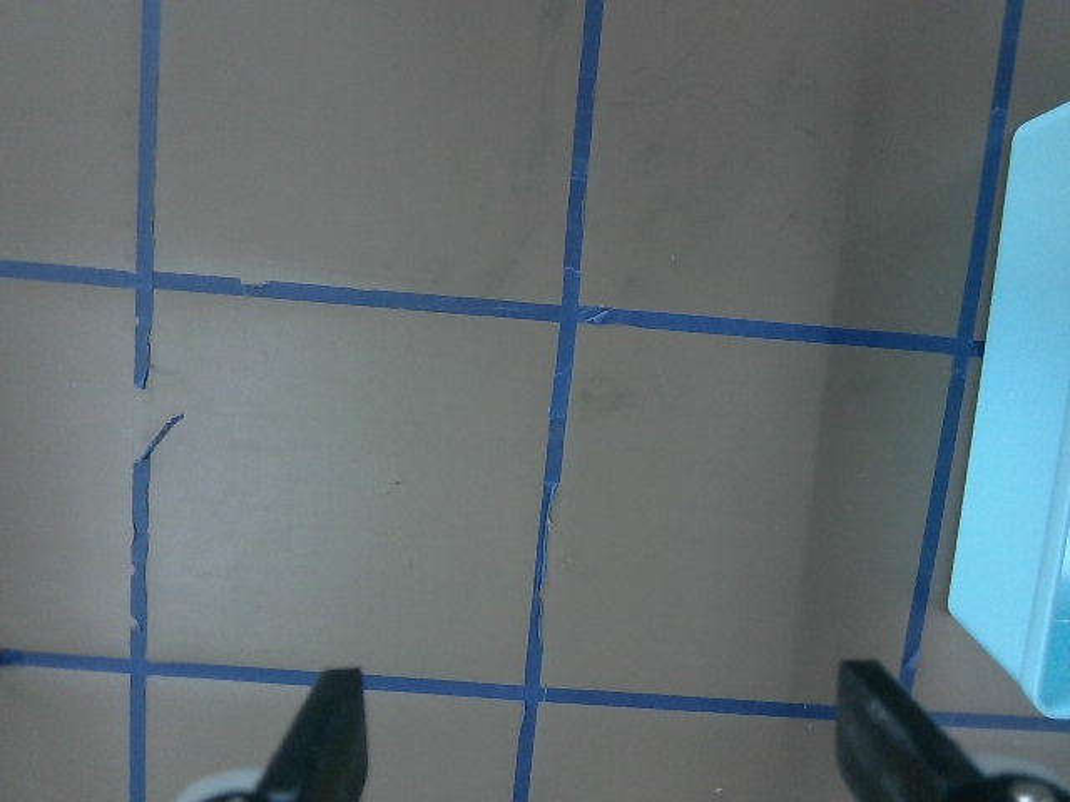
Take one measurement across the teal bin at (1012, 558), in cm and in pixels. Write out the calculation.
Real size ≈ 29.0 cm
Edge pixels: (1009, 159), (1009, 674)
Apparent size = 674 − 159 = 515 px
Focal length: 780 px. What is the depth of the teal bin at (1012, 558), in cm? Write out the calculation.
Distance from the camera = focal length × real size / apparent size = 780 × 29.0 / 515 = 43.9 cm
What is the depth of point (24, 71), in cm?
42.8
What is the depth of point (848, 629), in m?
0.491
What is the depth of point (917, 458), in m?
0.475
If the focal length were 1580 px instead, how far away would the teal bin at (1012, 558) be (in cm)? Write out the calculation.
Distance from the camera = focal length × real size / apparent size = 1580 × 29.0 / 515 = 89.0 cm
